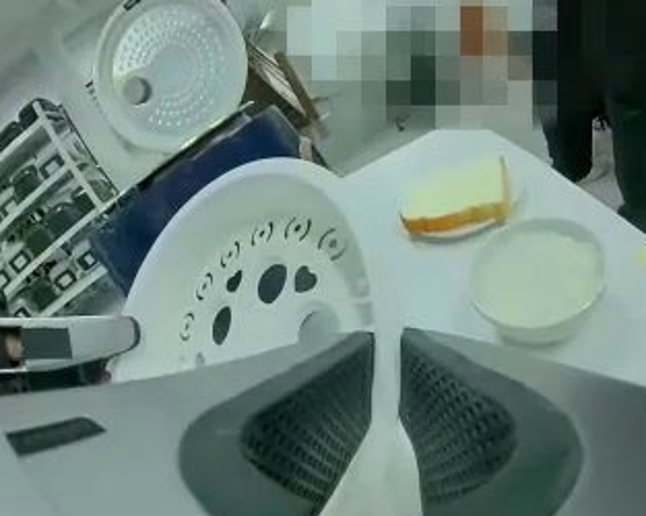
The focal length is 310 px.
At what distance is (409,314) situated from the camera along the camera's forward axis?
0.290m

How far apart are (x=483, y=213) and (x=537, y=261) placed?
0.107m

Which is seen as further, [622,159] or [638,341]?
[622,159]

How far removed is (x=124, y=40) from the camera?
40.0cm

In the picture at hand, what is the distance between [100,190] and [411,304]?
303.5 centimetres

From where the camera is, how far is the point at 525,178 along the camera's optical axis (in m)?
0.312

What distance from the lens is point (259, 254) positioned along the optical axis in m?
0.200

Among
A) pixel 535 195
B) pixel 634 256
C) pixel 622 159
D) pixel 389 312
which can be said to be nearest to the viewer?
pixel 389 312

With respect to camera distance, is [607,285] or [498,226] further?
[498,226]

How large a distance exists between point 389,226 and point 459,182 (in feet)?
0.377

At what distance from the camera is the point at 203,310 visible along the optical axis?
0.714 ft

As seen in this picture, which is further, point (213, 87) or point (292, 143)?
point (213, 87)

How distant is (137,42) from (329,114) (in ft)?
14.255

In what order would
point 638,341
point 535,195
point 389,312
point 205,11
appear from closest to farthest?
point 389,312
point 638,341
point 535,195
point 205,11

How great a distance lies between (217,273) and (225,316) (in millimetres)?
29

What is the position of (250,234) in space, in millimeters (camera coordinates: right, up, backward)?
(-45, 14, -199)

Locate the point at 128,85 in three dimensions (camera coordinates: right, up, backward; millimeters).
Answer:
(-328, 255, -431)

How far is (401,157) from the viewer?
57.3cm

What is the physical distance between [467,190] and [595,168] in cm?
138.5

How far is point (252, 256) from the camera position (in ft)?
0.667

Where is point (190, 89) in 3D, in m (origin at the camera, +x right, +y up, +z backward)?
(-0.222, 0.254, -0.446)

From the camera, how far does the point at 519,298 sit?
0.189 m

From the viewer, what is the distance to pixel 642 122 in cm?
56.8
